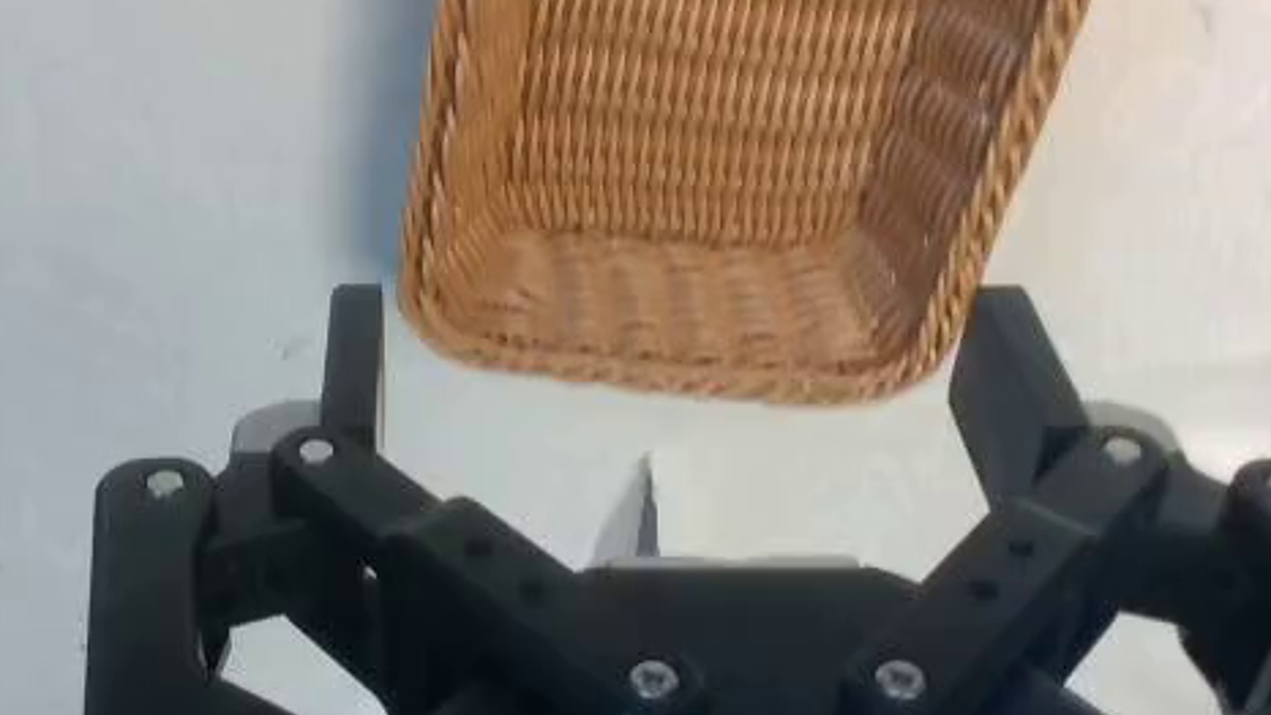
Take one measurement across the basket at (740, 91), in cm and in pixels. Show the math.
True span ~ 19.2 cm
Edge pixels: (421, 129), (1037, 129)
Span in the image = 1037 - 421 = 616 px
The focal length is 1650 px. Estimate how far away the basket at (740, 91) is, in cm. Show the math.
Distance = focal length * true span / span in the image = 1650 * 19.2 / 616 = 51.4 cm
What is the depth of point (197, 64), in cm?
57.6
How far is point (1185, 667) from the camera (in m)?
0.78
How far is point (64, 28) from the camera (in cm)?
56.9
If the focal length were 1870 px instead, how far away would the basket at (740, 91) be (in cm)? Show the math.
Distance = focal length * true span / span in the image = 1870 * 19.2 / 616 = 58.3 cm
